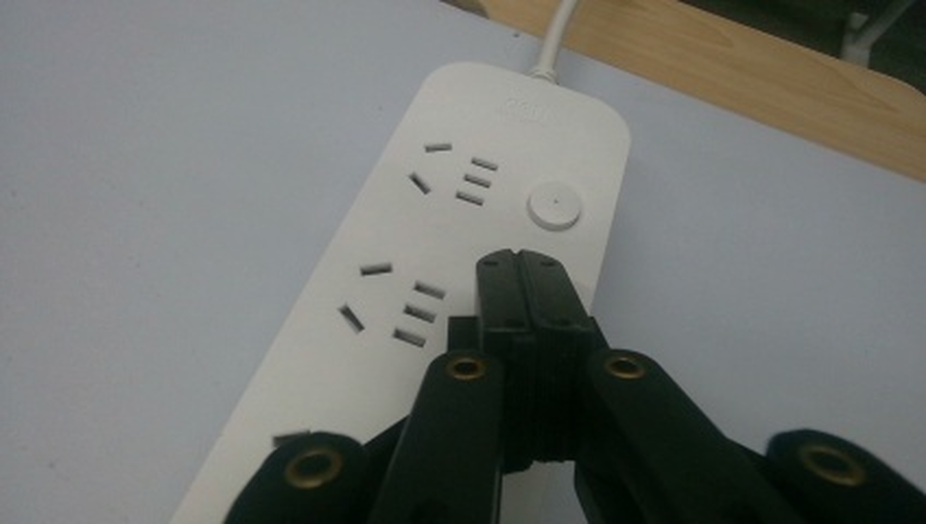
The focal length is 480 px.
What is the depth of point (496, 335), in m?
0.074
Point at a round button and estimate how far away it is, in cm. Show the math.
Location: (551, 201)
Edges: (537, 188), (572, 224)
Size in the image = √((572 − 537)² + (224 − 188)²) = 50 px
True size ≈ 1.3 cm
Depth = focal length × true size ÷ size in the image = 480 × 1.3 ÷ 50 = 12.5 cm
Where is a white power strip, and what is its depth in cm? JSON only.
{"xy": [437, 271], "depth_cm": 11.5}
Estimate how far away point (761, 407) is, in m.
0.138
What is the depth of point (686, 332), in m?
0.147
